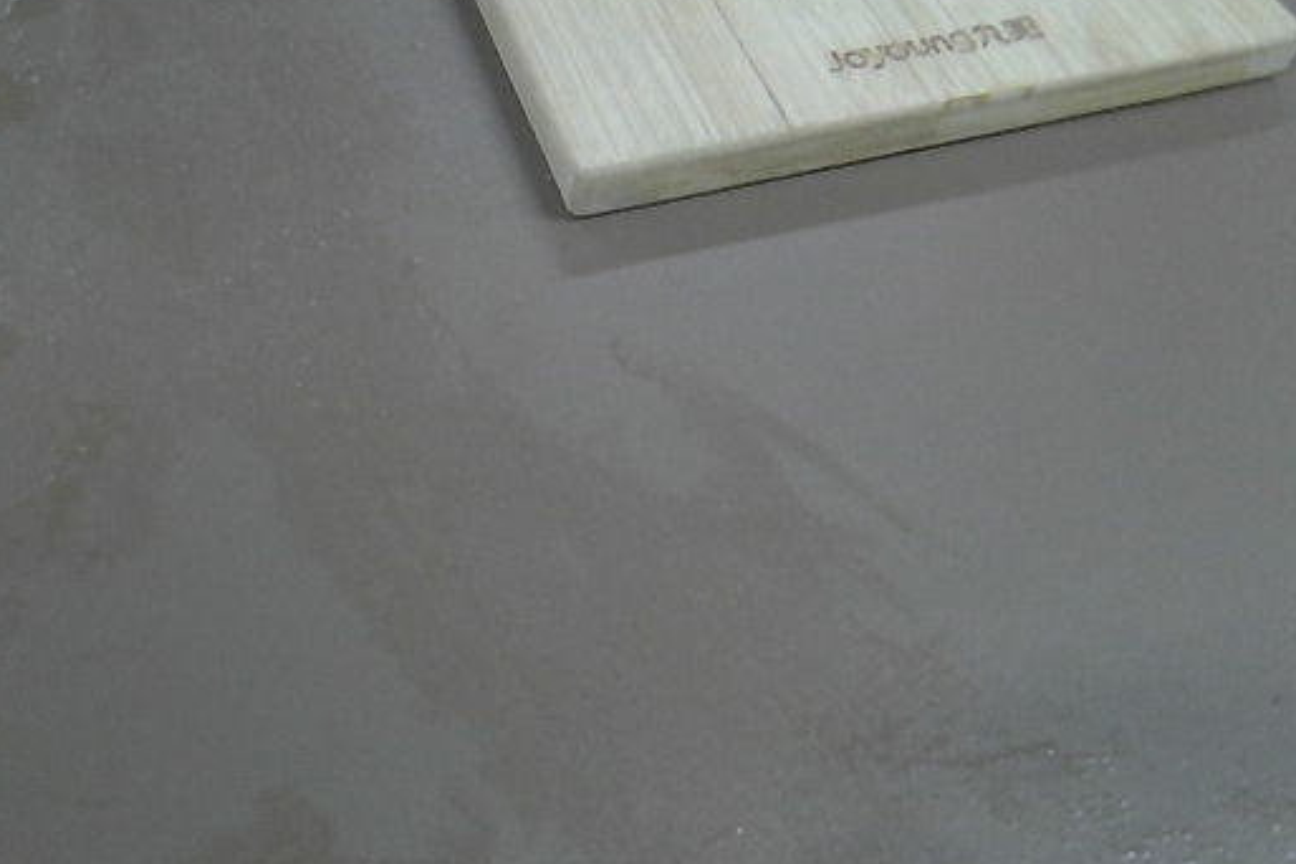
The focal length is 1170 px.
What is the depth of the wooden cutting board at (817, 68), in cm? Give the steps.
Real span ≈ 24.1 cm
Opposite edges: (509, 68), (1279, 68)
Apparent span = 1279 - 509 = 770 px
Distance = focal length · real span / apparent span = 1170 · 24.1 / 770 = 36.6 cm
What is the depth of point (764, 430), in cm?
29.1
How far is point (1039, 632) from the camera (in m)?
0.265
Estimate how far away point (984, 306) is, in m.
0.315
